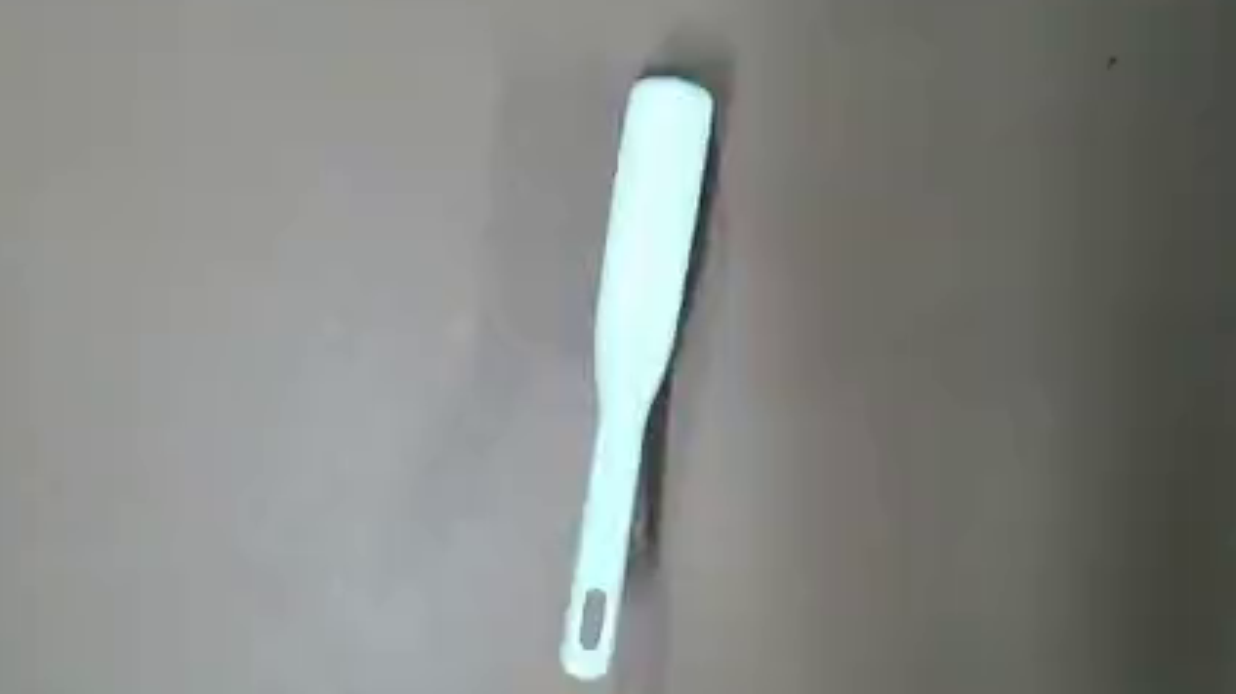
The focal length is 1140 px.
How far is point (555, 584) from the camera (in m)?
0.601
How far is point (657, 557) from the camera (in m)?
0.597
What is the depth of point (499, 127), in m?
0.556
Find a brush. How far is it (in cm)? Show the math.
Location: (634, 361)
Opposite edges: (589, 681), (679, 70)
Apparent span = √((679 − 589)² + (681 − 70)²) = 618 px
Physical span ≈ 28.1 cm
Distance = focal length × physical span / apparent span = 1140 × 28.1 / 618 = 51.8 cm
